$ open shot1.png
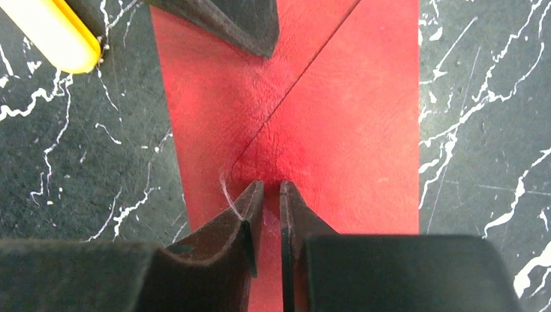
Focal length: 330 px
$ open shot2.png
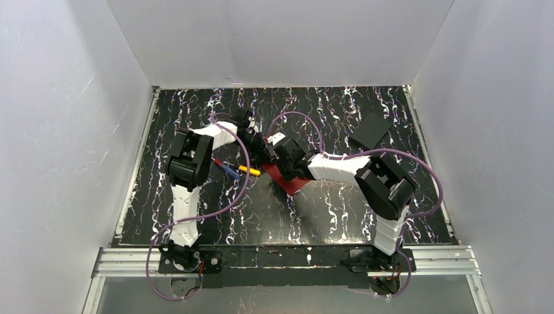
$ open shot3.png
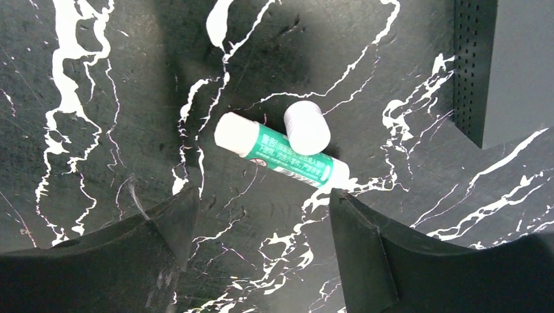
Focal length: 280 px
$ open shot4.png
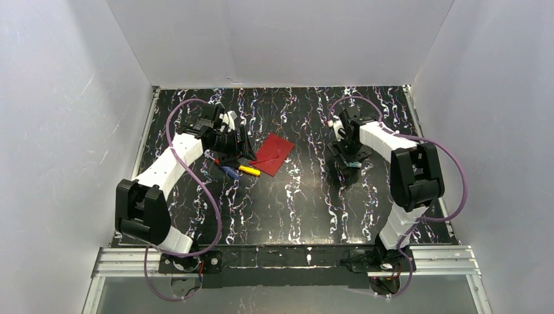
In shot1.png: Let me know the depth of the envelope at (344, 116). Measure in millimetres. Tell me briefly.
Estimated at 143 millimetres.
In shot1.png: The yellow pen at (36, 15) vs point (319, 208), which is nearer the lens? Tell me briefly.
The yellow pen at (36, 15) is the nearer one.
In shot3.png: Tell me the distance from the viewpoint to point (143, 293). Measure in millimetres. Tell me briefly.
Around 86 millimetres.
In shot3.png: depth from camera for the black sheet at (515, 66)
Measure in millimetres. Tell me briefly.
Looks like 116 millimetres.
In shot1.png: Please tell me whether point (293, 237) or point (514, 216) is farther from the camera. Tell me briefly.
That's point (514, 216).
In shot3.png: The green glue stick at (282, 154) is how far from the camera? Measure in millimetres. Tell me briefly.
About 145 millimetres from the camera.
